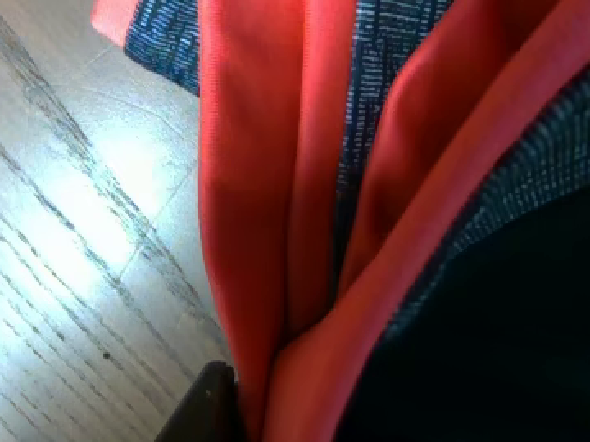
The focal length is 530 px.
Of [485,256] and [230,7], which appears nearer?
[230,7]

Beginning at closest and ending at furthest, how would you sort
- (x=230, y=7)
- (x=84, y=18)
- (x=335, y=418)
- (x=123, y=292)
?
1. (x=335, y=418)
2. (x=230, y=7)
3. (x=84, y=18)
4. (x=123, y=292)

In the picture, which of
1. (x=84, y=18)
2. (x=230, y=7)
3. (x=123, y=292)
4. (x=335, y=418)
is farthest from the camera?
(x=123, y=292)

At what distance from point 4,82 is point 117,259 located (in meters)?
0.05

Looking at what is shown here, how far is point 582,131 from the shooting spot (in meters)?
0.12

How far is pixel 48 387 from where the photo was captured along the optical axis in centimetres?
15.6

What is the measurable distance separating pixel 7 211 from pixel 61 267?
2.1 centimetres

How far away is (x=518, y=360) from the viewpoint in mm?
143

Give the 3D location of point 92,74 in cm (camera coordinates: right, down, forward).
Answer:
(-5.1, -3.7, 12.9)

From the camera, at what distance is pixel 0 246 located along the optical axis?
0.467 ft

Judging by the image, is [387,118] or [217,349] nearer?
[387,118]

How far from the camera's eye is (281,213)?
11.4cm

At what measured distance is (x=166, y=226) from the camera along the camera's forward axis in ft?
0.46

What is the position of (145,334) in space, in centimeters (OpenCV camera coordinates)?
(-4.3, 3.3, 15.1)

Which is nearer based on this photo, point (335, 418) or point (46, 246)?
point (335, 418)

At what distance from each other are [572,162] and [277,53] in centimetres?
7.0

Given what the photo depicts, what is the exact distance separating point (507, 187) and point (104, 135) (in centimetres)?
9.8

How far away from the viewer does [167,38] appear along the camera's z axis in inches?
4.64

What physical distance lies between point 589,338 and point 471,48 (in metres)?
0.08

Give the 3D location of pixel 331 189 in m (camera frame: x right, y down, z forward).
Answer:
(0.008, -0.007, 0.116)

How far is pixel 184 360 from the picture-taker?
0.503ft

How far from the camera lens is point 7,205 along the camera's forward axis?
0.14 metres

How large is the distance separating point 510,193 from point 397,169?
29 mm
